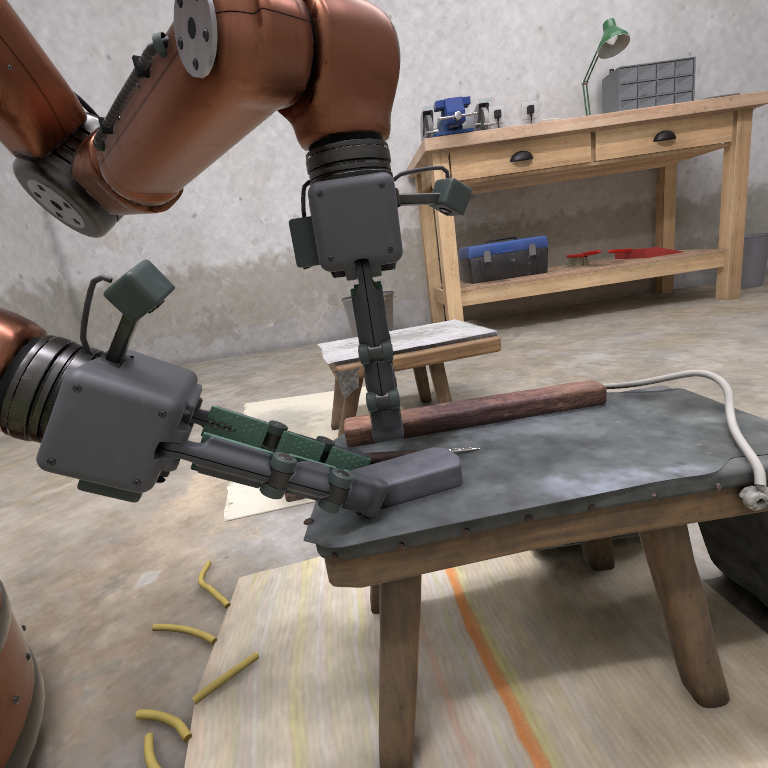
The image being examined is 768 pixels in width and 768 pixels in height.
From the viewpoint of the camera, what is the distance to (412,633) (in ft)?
1.201

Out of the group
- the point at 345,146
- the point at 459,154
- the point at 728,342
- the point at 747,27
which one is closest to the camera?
the point at 345,146

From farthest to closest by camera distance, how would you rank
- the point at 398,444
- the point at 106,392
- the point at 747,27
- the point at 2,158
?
the point at 747,27, the point at 2,158, the point at 398,444, the point at 106,392

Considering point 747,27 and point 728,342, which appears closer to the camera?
point 728,342

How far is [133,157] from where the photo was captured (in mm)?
371

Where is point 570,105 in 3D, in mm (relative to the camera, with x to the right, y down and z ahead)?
(1012, -1512, 2437)

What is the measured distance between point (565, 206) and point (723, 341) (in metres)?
1.378

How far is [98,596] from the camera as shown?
2.226 ft

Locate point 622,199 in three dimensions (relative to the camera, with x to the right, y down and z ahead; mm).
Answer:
(1373, -1062, 2584)

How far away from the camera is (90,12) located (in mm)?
2180

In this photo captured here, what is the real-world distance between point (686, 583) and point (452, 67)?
268.7 centimetres

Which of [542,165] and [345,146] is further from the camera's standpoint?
[542,165]

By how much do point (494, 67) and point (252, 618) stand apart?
108.70 inches

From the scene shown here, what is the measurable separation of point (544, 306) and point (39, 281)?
274.9 centimetres

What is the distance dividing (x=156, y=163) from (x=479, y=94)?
2.537 meters

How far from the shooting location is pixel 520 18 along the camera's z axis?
231.5 centimetres

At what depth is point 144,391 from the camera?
24.5 cm

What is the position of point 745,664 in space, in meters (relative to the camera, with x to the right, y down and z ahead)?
(0.349, 0.271, 0.434)

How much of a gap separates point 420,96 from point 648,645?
8.593ft

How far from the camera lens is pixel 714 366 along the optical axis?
4.208 feet

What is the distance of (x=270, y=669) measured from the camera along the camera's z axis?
0.505 meters

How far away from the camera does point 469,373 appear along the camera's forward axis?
5.175 feet

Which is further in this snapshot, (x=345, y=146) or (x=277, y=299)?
(x=277, y=299)
